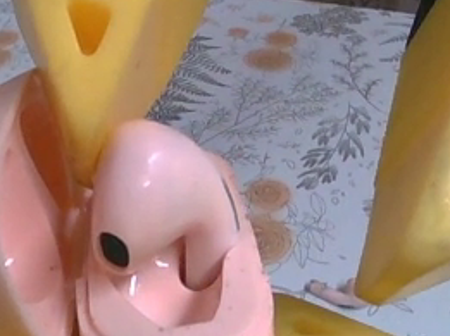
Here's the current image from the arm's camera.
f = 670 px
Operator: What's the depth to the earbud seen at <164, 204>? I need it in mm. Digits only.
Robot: 68
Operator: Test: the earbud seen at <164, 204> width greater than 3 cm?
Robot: Nope
